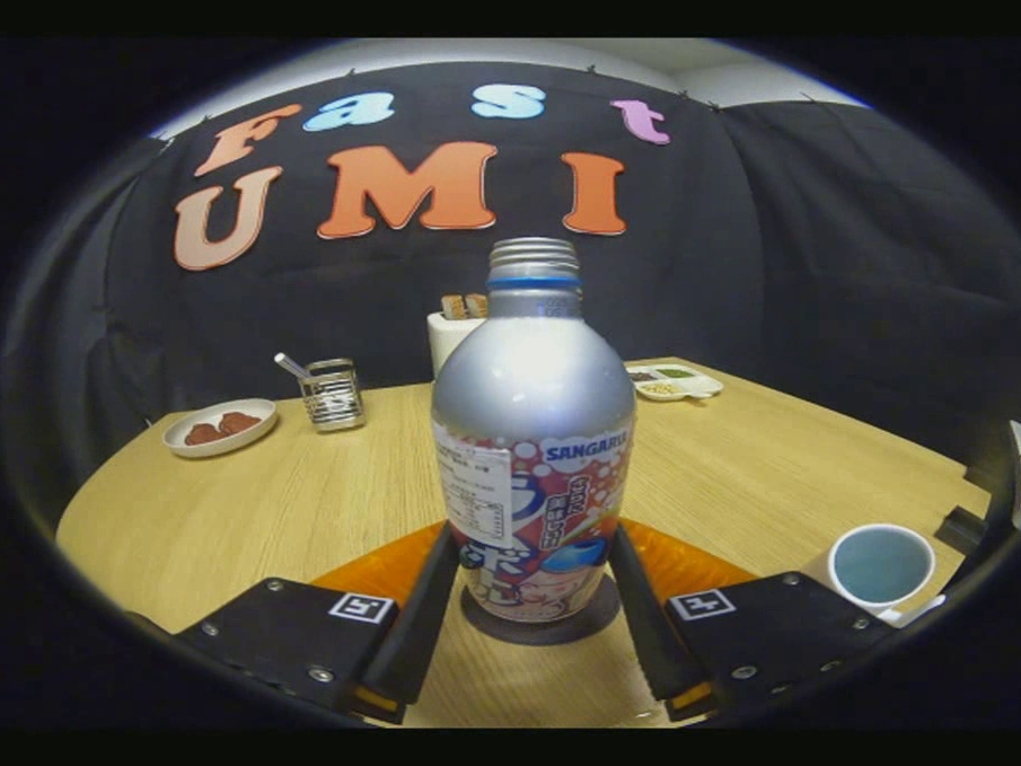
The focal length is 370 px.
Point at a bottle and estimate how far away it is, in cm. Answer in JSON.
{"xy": [535, 410], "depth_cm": 9.3}
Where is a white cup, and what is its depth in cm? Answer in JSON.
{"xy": [449, 331], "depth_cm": 42.7}
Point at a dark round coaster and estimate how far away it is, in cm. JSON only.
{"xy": [554, 633], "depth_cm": 15.3}
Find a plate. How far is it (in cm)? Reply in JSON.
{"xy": [254, 407], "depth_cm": 49.2}
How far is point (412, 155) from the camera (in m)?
0.539
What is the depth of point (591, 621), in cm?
15.9
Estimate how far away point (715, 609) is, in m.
0.065
